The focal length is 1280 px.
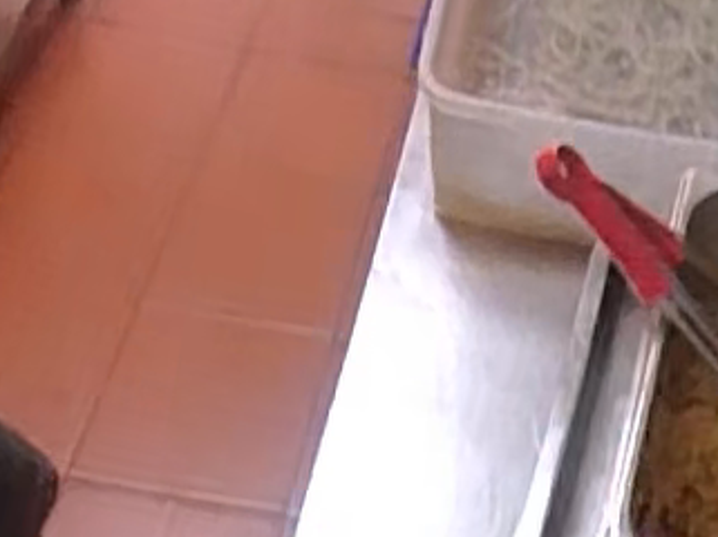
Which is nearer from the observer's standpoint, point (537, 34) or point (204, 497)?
point (537, 34)

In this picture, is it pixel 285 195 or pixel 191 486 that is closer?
pixel 191 486

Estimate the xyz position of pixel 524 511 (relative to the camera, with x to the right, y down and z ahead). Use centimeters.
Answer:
(10.9, 16.0, 84.3)

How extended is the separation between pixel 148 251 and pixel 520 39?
4.348 feet

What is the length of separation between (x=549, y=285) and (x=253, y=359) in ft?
3.478

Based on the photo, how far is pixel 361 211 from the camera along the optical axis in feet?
6.530

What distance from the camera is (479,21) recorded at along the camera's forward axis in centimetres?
119.9

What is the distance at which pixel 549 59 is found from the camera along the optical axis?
1065mm

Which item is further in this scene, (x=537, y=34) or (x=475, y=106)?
(x=537, y=34)

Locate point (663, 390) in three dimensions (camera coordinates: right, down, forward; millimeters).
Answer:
(198, 79, 823)

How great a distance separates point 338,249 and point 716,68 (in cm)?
99.1

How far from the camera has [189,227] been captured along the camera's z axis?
231.3 cm

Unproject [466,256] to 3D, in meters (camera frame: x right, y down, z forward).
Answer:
(0.087, -0.010, 1.038)

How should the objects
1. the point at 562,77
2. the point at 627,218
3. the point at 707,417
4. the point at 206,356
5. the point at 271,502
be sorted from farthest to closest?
the point at 206,356, the point at 271,502, the point at 562,77, the point at 707,417, the point at 627,218

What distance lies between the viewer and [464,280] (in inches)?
40.09

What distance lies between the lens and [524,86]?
3.485 ft

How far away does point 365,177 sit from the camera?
2073mm

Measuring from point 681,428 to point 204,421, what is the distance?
119.8cm

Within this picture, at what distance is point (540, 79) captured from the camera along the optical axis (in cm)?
105.5

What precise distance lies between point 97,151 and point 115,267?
30.6cm

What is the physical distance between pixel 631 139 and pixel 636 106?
15.0 centimetres

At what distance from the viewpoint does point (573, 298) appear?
0.953 m

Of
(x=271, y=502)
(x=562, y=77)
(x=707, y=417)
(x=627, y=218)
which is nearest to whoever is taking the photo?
(x=627, y=218)
